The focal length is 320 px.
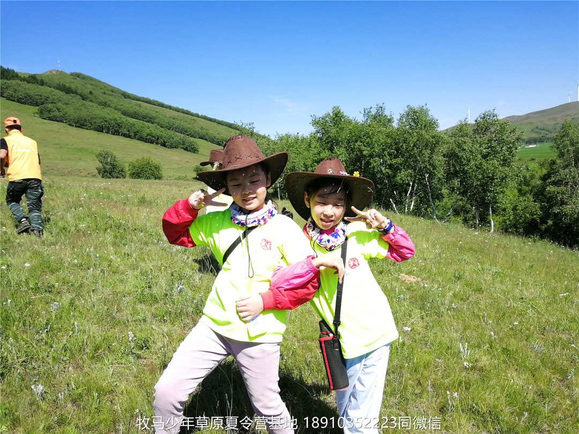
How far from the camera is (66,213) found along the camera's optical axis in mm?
9930

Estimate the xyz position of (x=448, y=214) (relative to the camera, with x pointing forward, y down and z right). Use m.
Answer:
(47.59, -0.43, 23.47)

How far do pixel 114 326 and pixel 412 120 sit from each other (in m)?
64.2

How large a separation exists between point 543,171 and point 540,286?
6330cm

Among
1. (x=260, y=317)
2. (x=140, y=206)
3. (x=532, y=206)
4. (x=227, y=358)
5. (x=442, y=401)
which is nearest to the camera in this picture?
(x=260, y=317)

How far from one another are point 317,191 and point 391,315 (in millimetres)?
1302

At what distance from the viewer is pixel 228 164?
267 centimetres

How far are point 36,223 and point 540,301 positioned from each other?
1173 cm

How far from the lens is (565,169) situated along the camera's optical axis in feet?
137

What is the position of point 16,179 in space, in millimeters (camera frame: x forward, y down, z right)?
(8281, -968, -6979)

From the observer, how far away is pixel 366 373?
8.79 ft

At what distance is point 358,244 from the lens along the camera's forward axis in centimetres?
291

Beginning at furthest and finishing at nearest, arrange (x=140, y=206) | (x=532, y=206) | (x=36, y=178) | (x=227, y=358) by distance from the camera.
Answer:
1. (x=532, y=206)
2. (x=140, y=206)
3. (x=36, y=178)
4. (x=227, y=358)

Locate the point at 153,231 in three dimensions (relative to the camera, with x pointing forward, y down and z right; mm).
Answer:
(9242, 406, -3883)

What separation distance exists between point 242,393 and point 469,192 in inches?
2103

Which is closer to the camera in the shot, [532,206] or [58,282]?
[58,282]

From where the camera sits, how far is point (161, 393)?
244 cm

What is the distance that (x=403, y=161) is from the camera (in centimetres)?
5125

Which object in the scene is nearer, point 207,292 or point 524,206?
point 207,292

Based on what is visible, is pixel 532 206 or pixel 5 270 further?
pixel 532 206

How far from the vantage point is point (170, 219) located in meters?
2.76

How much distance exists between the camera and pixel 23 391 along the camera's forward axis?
349 centimetres

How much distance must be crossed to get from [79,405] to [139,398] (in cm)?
62
